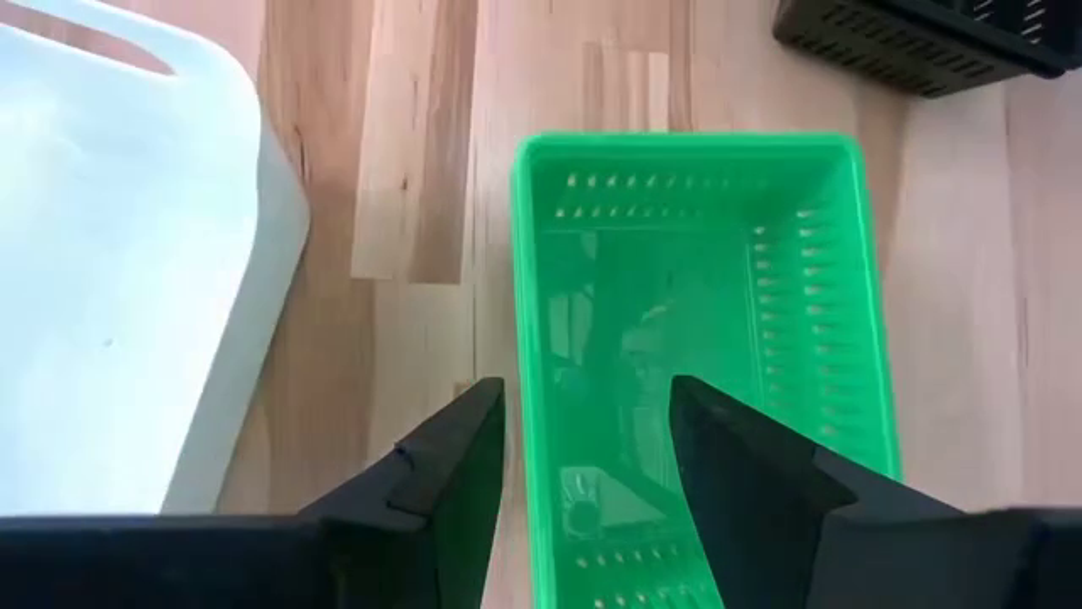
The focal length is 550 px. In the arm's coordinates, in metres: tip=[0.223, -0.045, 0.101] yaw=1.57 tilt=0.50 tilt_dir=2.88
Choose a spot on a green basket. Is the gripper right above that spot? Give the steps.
Green basket: at (710, 305)
Where the gripper would land: (558, 397)
Error right in the image ~ 0.078 m
Error up in the image ~ 0.037 m
Image right, in the arm's axes = (cos(yaw), sin(yaw)) = (cos(1.57), sin(1.57)) = (0.001, 1.000)
Image up, in the arm's axes = (-sin(yaw), cos(yaw)) = (-1.000, 0.001)
Move = error right * image right + error up * image up = 0.078 * (0.001, 1.000) + 0.037 * (-1.000, 0.001) = (-0.037, 0.078) m
Target = tip + move = (0.223, -0.045) + (-0.037, 0.078) = (0.186, 0.033) m
Distance to move = sqrt((-0.037)**2 + 0.078**2) = 0.086 m
Lined up (within 0.02 m)? 0.086 >= 0.02, so no
